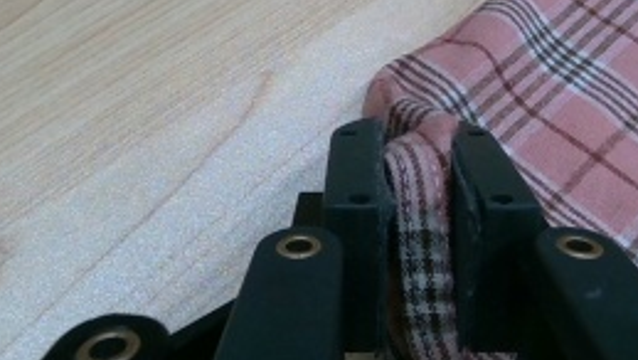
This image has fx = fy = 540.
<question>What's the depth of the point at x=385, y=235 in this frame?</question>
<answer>0.080 metres</answer>
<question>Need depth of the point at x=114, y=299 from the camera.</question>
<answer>0.104 metres</answer>
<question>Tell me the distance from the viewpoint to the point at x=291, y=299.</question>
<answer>0.063 metres</answer>
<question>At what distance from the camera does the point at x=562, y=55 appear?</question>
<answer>0.110 metres</answer>
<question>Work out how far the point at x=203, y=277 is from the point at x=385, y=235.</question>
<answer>0.042 metres</answer>
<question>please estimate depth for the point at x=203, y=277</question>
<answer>0.106 metres</answer>
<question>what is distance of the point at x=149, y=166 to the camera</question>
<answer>0.117 metres</answer>
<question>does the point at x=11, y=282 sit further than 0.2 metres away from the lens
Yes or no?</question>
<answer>No</answer>
